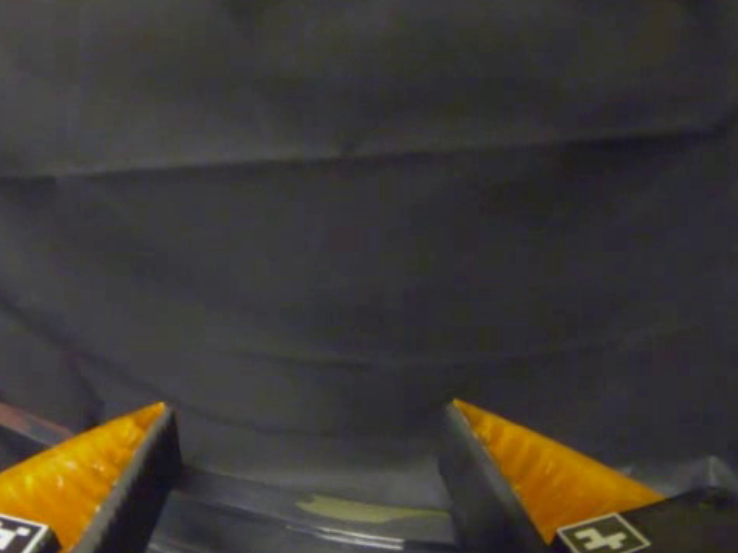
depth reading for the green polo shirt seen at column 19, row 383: Not in the image
depth reading for the surface at column 465, row 171: 39.6 centimeters
